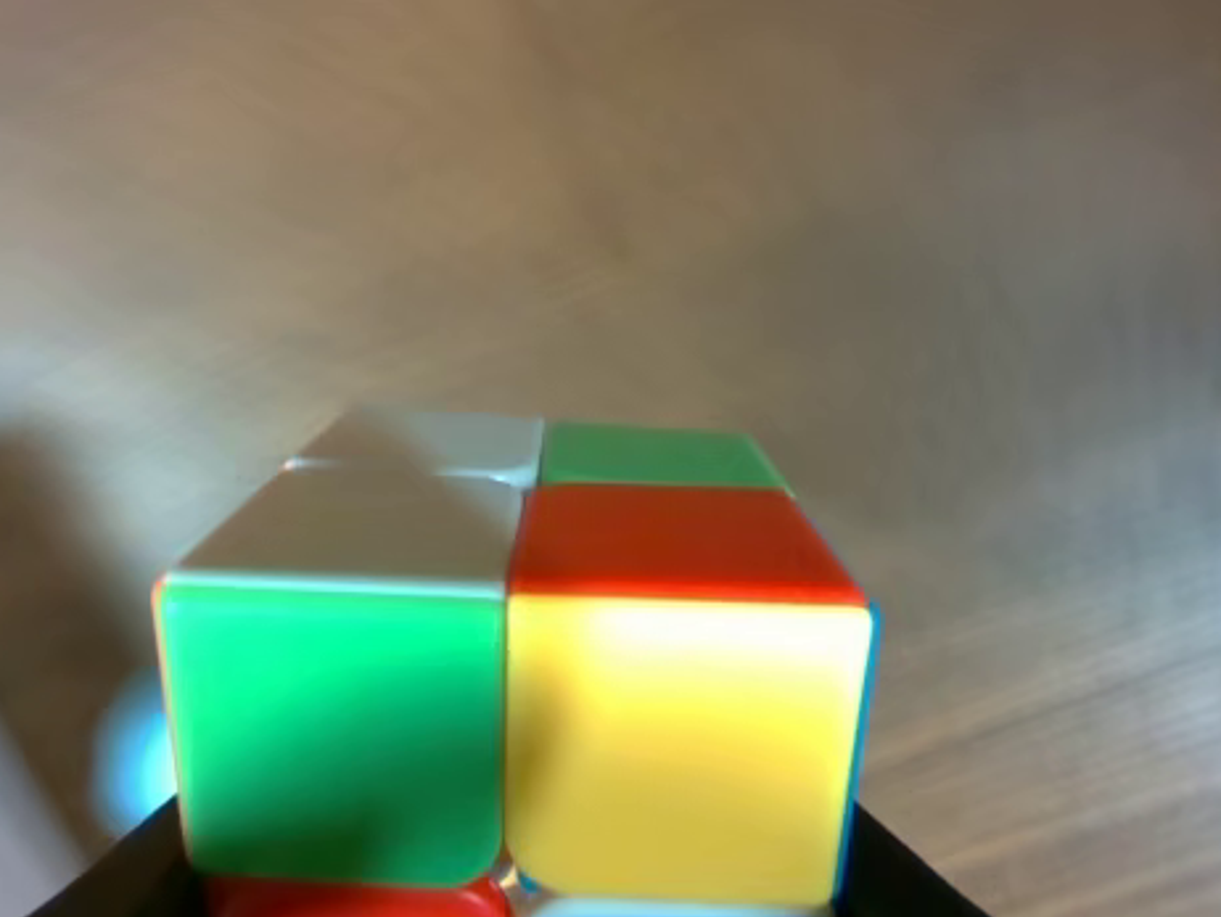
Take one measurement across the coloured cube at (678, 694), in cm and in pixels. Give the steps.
Physical size ≈ 2.5 cm
Edge pixels: (508, 688), (862, 701)
Size in the image = √((862 - 508)² + (701 - 688)²) = 354 px
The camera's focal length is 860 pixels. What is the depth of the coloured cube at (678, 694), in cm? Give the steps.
Depth = focal length · physical size / size in the image = 860 · 2.5 / 354 = 6.1 cm
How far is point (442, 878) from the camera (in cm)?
6.5
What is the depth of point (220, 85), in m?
0.198
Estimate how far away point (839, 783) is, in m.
0.061
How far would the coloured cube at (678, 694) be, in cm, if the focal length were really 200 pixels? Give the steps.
Depth = focal length · physical size / size in the image = 200 · 2.5 / 354 = 1.4 cm
